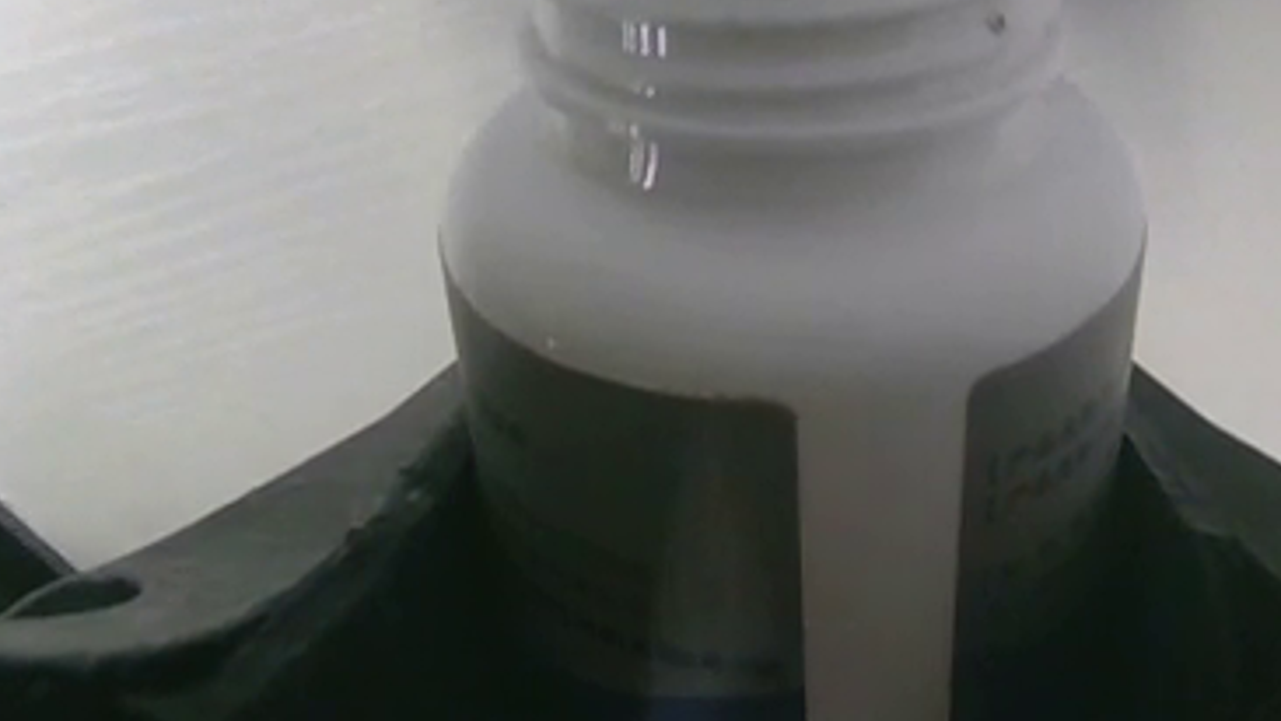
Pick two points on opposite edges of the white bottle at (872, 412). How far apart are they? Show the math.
Physical size ≈ 4.5 cm
Endpoints: (462, 365), (1116, 440)
Apparent size = √((1116 - 462)² + (440 - 365)²) = 658 px
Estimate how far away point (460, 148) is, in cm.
19.0
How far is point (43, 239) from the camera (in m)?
0.201
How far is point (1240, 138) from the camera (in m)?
0.191
